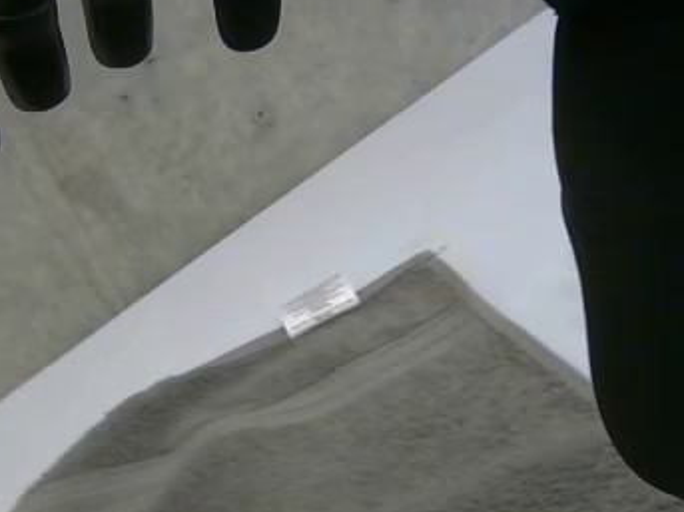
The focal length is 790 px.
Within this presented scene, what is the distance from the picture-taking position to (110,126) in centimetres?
66.0

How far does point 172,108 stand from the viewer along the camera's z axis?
694 millimetres

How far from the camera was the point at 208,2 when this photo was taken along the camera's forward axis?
70.7cm

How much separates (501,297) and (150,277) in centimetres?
37.3

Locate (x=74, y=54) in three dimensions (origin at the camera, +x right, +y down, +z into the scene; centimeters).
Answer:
(-21.7, -16.3, 63.6)

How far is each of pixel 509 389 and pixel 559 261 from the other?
0.108 m

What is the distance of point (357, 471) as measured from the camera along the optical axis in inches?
12.61

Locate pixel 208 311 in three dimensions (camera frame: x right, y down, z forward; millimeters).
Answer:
(-101, 42, 582)

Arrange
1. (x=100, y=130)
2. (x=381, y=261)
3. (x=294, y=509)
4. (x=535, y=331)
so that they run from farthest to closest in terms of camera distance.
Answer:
(x=100, y=130) → (x=381, y=261) → (x=535, y=331) → (x=294, y=509)

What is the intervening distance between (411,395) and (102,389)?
275mm

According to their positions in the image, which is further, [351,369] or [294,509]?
[351,369]

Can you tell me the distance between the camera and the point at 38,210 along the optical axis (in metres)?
0.626

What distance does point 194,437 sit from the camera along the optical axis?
1.252ft

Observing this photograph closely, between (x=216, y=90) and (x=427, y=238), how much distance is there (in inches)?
11.56

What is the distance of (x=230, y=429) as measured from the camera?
0.371 m

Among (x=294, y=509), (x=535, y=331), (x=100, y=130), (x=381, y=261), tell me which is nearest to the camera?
(x=294, y=509)

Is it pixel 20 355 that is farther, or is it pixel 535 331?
pixel 20 355

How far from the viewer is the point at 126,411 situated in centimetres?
41.0

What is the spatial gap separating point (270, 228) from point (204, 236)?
6.6cm

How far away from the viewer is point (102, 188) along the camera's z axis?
2.161ft

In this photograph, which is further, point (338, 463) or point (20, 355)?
point (20, 355)

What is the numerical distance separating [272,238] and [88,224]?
0.155 metres

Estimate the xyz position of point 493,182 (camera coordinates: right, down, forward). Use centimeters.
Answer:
(10.4, -5.0, 56.7)
